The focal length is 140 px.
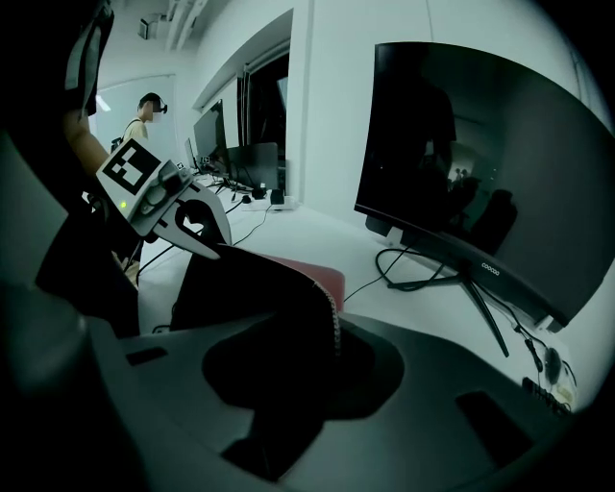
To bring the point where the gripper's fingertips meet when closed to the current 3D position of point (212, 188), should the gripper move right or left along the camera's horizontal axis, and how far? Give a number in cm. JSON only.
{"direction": "left", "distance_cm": 63.0}

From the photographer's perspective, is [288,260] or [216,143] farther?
[216,143]

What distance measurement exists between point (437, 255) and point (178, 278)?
0.635 metres

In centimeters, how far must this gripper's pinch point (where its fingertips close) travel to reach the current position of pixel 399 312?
22.2

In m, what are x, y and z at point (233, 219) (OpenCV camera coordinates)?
(-0.268, -0.078, 0.493)

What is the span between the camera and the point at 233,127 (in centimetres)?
110.9

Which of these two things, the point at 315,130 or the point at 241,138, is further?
the point at 241,138

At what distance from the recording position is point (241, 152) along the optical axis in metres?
0.734

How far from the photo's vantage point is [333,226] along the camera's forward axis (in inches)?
18.77

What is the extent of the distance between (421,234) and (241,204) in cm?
59.9

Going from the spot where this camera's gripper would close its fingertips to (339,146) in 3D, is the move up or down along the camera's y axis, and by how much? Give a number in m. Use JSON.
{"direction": "up", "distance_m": 0.403}

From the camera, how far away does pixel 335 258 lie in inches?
13.44

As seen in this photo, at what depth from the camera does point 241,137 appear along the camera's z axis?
111.1 cm

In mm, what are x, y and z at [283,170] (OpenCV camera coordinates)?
(-120, -361, 696)

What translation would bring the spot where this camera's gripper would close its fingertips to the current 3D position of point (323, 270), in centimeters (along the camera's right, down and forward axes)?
(4.1, 1.0, 19.7)

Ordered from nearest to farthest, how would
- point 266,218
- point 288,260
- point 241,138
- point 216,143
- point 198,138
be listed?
point 288,260
point 266,218
point 216,143
point 198,138
point 241,138

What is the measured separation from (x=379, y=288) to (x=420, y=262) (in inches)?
6.70

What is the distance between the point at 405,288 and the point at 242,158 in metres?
0.968

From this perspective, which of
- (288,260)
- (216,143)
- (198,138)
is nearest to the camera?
(288,260)

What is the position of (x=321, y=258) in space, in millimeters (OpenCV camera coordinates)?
(33, 42, 339)

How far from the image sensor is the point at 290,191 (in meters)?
0.725

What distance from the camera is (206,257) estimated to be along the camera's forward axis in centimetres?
16.8

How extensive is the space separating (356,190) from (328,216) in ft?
0.466

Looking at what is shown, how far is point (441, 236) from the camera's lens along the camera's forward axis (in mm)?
213

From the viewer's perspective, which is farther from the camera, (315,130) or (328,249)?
(315,130)

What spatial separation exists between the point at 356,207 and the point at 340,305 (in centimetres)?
21.5

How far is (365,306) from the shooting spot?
0.237m
